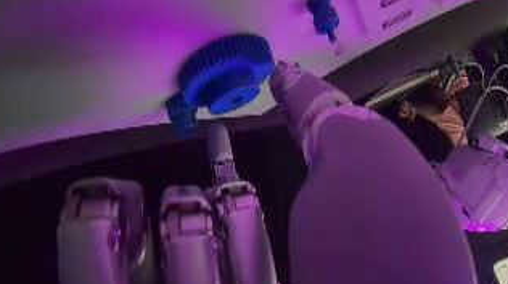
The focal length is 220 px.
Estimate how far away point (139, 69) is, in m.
0.09
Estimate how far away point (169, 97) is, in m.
0.13
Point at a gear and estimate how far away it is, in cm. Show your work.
Location: (227, 71)
Opposite edges: (182, 96), (271, 51)
Size in the image = sqrt((271 - 182)^2 + (96 - 51)^2) = 100 px
True size: about 5.6 cm
Distance from the camera = focal length * true size / size in the image = 220 * 5.6 / 100 = 12.3 cm
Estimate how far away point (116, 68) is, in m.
0.08
